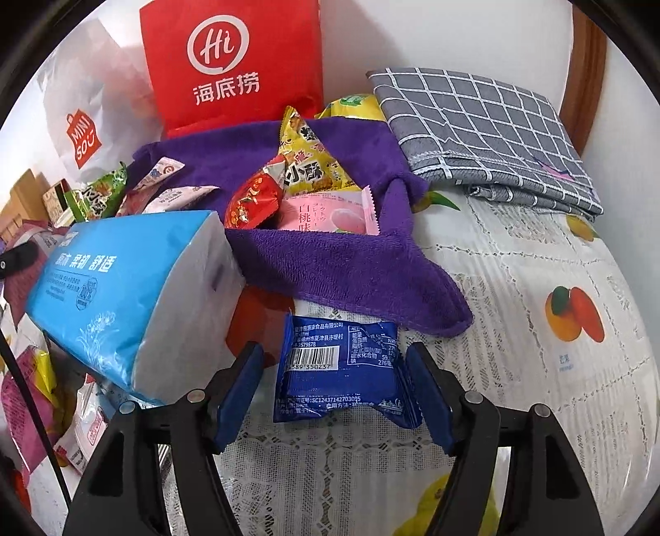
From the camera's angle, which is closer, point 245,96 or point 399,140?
point 399,140

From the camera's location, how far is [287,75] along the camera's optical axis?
0.719 feet

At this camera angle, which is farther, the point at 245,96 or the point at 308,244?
the point at 245,96

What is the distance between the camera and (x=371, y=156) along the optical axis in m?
0.21

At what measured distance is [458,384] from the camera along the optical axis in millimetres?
78

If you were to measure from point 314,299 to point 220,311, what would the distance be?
51 millimetres

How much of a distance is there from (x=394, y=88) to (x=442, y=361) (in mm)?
317

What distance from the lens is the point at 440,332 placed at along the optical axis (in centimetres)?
12.3

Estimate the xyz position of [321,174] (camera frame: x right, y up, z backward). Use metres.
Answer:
(-0.011, 0.084, -0.188)

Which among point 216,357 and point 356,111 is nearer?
point 216,357

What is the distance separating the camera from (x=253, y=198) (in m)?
0.15

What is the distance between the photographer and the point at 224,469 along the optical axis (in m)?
0.08

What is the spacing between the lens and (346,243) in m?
0.12

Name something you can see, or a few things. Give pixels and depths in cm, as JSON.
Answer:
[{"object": "blue tissue pack", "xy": [124, 296], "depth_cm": 7.3}, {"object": "folded grey checked cloth", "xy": [483, 135], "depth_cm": 23.0}]

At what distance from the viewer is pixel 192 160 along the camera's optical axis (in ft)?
0.88

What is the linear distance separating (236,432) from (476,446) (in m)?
0.07

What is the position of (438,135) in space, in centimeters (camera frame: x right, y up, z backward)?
(10.4, 14.6, -20.9)

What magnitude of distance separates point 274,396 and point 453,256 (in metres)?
0.14
